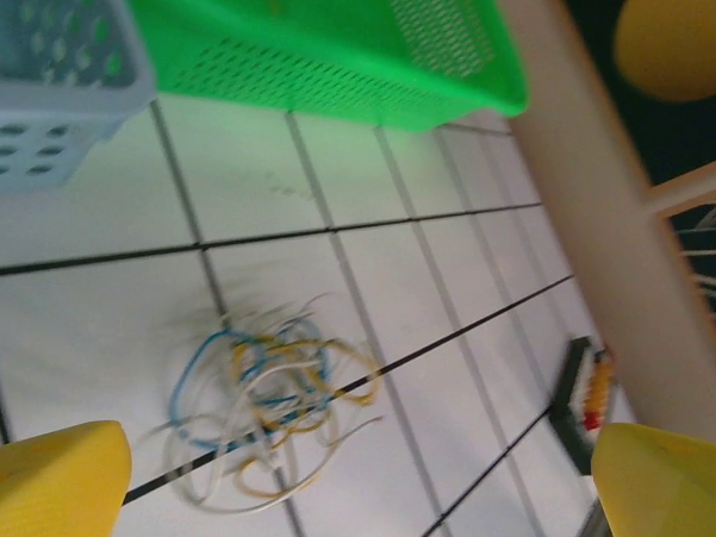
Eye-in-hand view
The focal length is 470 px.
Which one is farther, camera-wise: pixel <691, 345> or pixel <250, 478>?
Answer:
pixel <691, 345>
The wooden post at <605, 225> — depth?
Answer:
0.630 meters
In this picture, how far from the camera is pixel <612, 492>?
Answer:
0.088 meters
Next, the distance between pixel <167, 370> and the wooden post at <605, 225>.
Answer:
0.600 meters
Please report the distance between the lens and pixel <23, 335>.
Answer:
0.179 meters
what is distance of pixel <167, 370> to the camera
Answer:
0.212 meters
